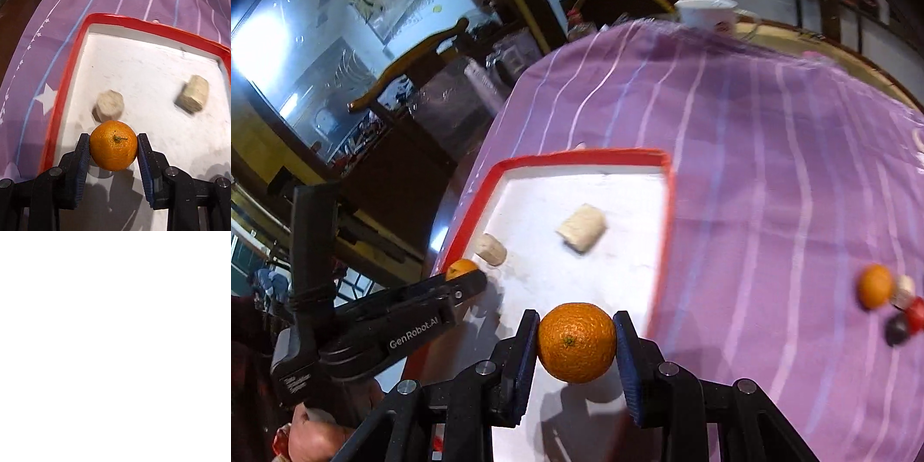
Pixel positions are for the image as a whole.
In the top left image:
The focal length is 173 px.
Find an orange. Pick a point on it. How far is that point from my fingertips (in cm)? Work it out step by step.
Where the fingertips would meet: pixel (113, 138), depth ≈ 13.1 cm
Orange: pixel (114, 145), depth ≈ 10.3 cm
Forward = object depth - fingertip depth = 10.3 - 13.1 = -2.8 cm
Right of the fingertips ≈ 0.1 cm
Down from the fingertips ≈ -0.3 cm
Distance = √(forward² + right² + down²) = √((-2.8)² + 0.1² + (-0.3)²) = 2.8 cm
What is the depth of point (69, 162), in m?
0.09
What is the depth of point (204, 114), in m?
0.18
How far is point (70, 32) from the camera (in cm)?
20.3
